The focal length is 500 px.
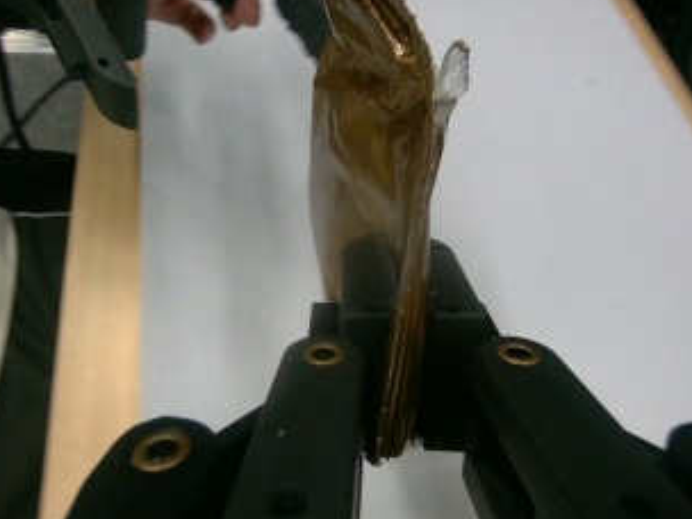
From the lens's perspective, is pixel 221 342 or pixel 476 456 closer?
pixel 476 456

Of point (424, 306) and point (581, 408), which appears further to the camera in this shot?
point (424, 306)

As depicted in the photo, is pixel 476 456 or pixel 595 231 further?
pixel 595 231

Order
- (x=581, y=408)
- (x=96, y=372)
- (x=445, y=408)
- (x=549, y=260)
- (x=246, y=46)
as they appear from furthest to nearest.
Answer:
(x=246, y=46) > (x=549, y=260) > (x=96, y=372) > (x=445, y=408) > (x=581, y=408)

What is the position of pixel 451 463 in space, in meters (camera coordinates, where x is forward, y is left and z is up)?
(0.303, -0.065, -0.124)

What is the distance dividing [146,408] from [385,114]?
10.51 inches

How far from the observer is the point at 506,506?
0.07 m

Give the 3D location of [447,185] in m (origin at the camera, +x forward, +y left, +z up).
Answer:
(0.400, -0.082, 0.060)

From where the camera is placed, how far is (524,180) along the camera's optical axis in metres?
0.41

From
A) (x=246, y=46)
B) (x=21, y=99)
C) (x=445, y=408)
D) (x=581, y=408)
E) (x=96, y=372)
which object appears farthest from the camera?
(x=21, y=99)

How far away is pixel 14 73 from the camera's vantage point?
112.2 cm

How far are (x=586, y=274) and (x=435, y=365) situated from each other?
1.122 ft

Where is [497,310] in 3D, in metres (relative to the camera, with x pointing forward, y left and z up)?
(0.354, -0.108, -0.037)

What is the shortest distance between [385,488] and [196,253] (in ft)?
0.64

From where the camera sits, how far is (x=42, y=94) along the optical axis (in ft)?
3.63

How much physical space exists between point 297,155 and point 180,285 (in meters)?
0.14

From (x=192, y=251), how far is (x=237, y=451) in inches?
11.74

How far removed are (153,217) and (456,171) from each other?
23.9 cm

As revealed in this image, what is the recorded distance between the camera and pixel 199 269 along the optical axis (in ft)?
1.12

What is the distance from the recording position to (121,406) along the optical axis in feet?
1.00

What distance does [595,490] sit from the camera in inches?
1.94

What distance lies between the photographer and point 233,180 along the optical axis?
37.7cm

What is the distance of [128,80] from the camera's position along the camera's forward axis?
0.15 m
